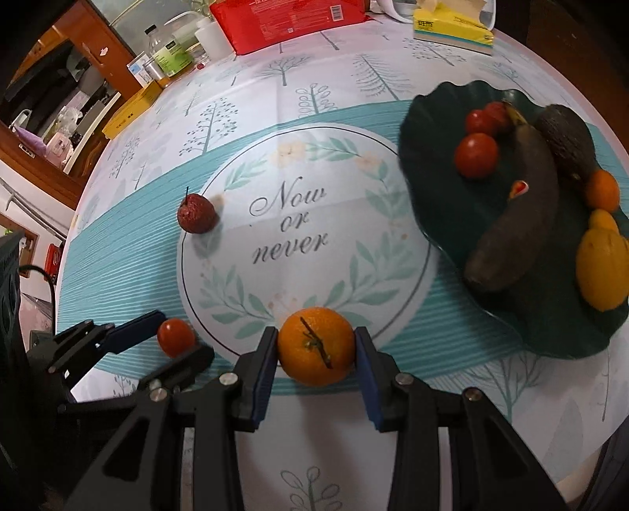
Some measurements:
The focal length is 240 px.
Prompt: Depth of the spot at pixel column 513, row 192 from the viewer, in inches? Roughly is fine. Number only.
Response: 4

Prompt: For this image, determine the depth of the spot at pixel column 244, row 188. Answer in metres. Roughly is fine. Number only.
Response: 0.18

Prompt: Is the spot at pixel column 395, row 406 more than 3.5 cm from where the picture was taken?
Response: yes

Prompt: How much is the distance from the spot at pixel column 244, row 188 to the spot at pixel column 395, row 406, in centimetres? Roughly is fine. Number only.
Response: 18

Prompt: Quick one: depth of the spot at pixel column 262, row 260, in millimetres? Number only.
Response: 157

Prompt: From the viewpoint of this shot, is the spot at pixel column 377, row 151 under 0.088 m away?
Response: no

